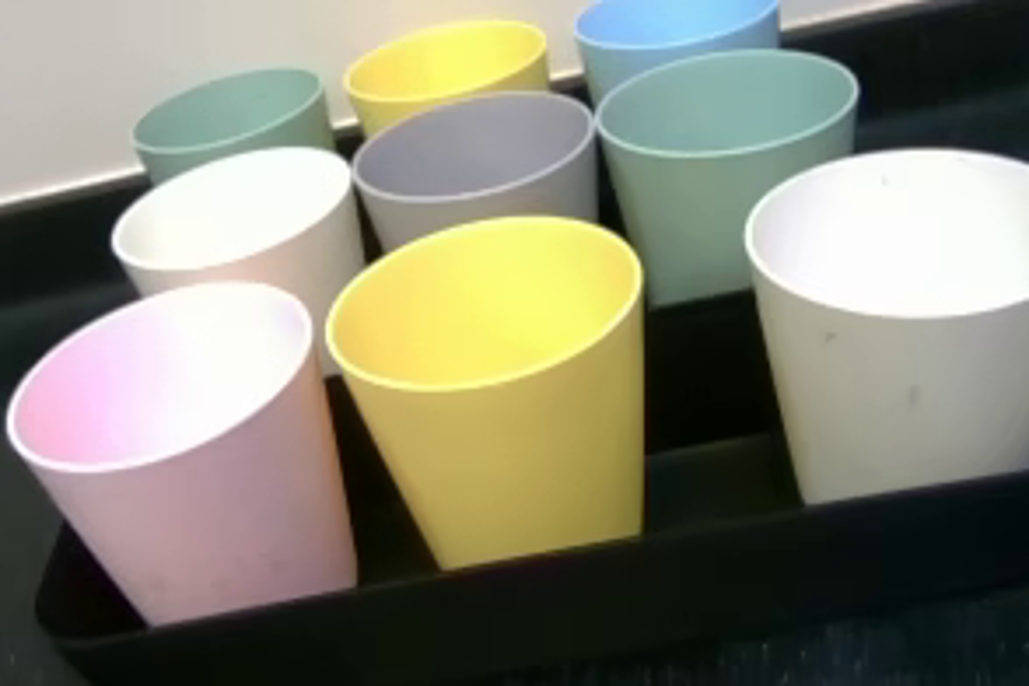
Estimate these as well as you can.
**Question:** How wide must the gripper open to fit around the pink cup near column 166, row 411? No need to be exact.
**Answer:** 7 cm

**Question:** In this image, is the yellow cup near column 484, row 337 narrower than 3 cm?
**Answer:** no

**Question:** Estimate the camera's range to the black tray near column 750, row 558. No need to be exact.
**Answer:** 27 cm

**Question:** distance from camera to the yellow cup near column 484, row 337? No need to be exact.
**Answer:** 31 cm

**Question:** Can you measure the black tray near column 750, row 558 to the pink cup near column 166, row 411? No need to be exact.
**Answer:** 15 cm

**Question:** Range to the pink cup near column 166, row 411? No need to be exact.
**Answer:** 30 cm

